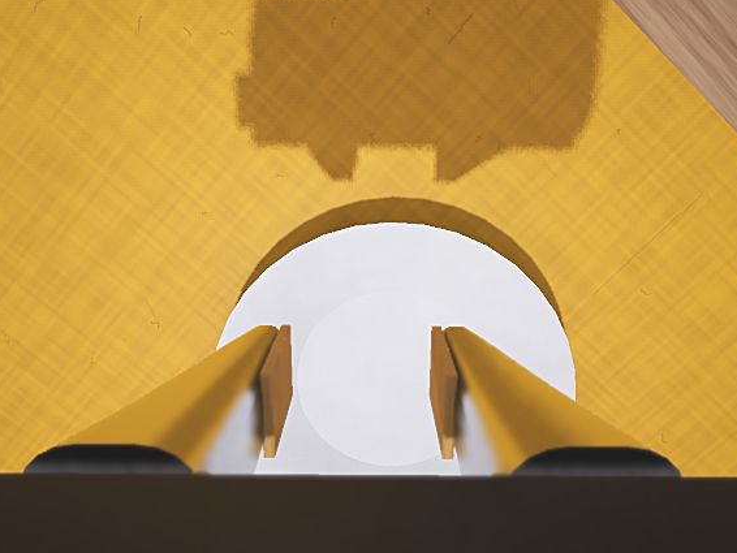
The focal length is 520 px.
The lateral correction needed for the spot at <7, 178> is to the left.
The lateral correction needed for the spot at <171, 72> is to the left.
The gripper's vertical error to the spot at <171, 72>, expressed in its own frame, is 7 centimeters up.
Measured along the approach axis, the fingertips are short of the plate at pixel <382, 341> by 11 centimeters.
